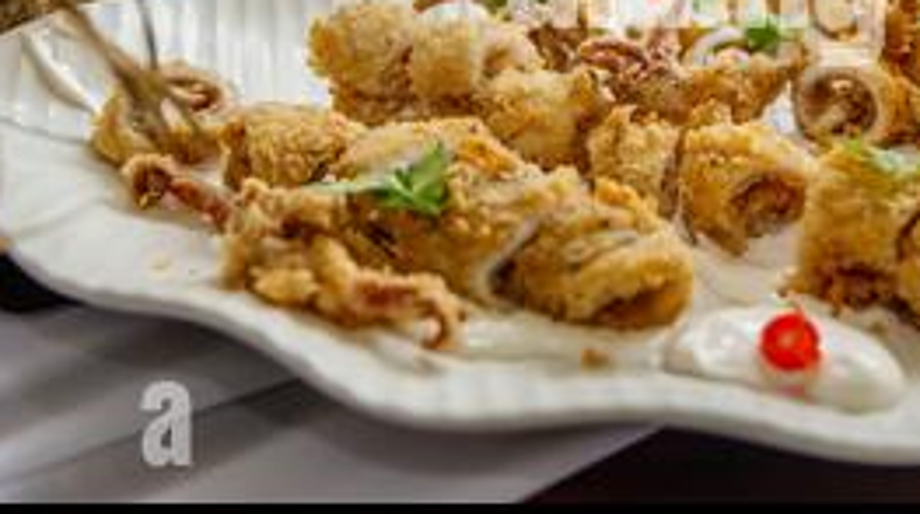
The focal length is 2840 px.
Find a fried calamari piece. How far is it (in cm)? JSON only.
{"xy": [526, 232], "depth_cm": 68.0}
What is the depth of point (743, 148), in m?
0.72
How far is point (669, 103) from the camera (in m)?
0.77
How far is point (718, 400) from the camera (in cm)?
64.1
